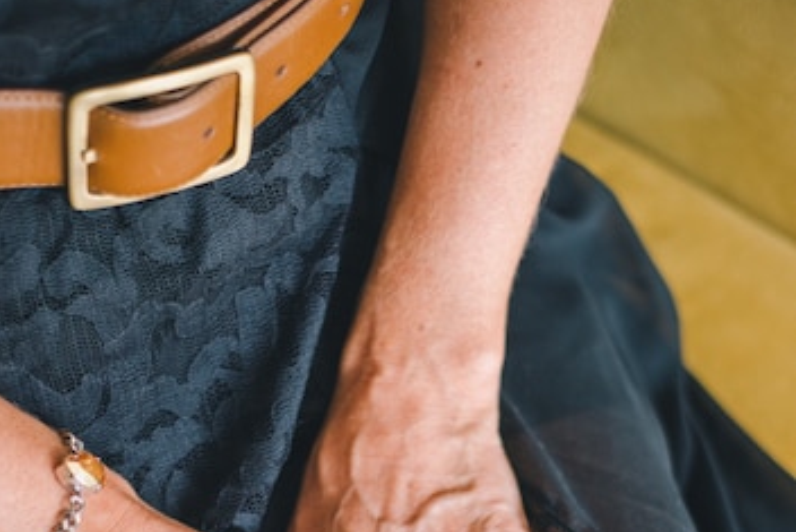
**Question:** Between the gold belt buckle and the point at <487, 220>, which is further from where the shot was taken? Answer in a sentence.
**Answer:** Of the point at <487, 220> and the gold belt buckle, the camera is farther from the point at <487, 220>.

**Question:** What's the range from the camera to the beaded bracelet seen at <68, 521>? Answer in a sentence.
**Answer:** The camera sees the beaded bracelet seen at <68, 521> at a depth of 26.9 in.

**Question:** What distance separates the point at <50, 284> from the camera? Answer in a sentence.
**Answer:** The range from the camera to the point at <50, 284> is 26.7 in.

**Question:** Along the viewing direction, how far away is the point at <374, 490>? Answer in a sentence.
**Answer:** The camera is separated from the point at <374, 490> by 29.3 in.

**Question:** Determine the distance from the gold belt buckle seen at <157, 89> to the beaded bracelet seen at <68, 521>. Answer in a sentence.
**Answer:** The Euclidean distance from the gold belt buckle seen at <157, 89> to the beaded bracelet seen at <68, 521> measures 5.3 in.

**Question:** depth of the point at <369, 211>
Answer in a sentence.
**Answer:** Along the camera's viewing axis, the point at <369, 211> is 30.7 in out.

